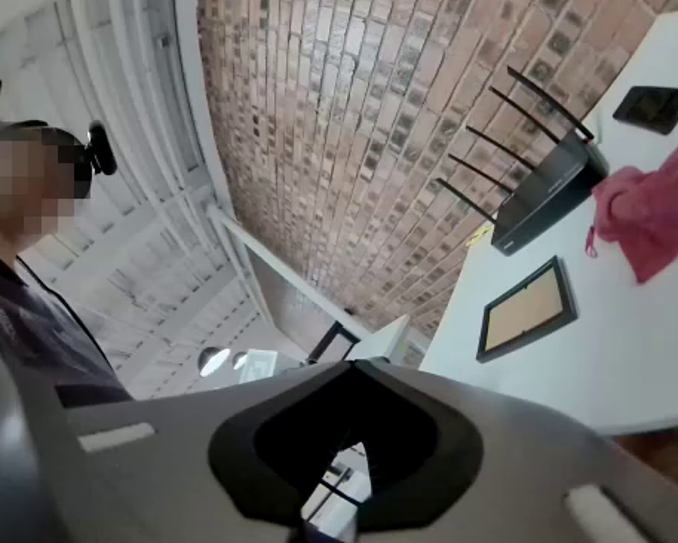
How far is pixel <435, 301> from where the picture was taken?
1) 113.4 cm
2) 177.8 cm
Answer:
1)
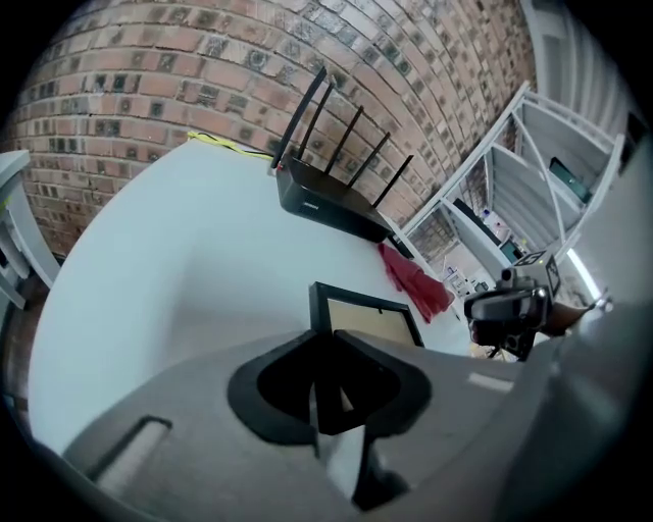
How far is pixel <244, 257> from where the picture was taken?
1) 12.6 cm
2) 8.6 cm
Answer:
1)
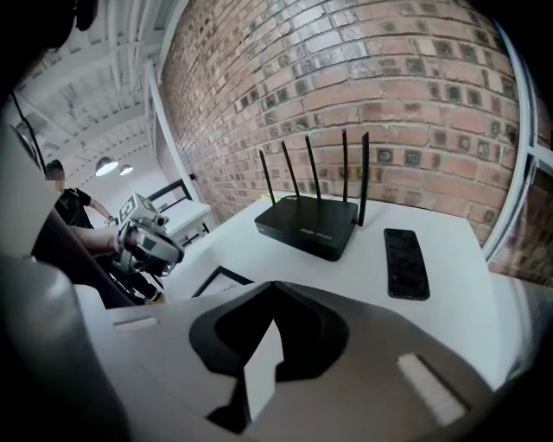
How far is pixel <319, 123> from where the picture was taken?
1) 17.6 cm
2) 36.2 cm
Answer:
2)
